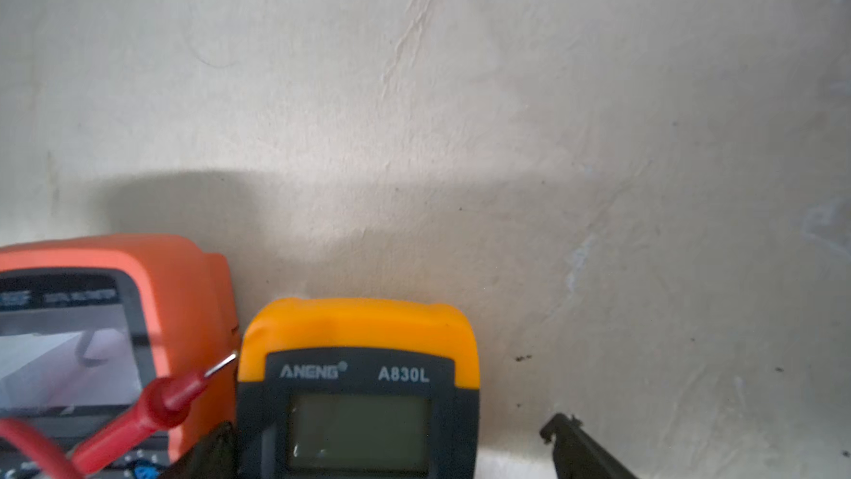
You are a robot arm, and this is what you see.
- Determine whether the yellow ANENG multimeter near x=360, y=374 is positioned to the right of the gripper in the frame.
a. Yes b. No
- b. No
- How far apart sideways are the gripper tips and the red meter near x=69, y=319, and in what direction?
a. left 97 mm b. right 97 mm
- a. left 97 mm
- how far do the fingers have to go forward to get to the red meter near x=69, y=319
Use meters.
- 0.015 m
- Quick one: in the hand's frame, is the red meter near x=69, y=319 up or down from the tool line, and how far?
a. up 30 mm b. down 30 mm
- a. up 30 mm
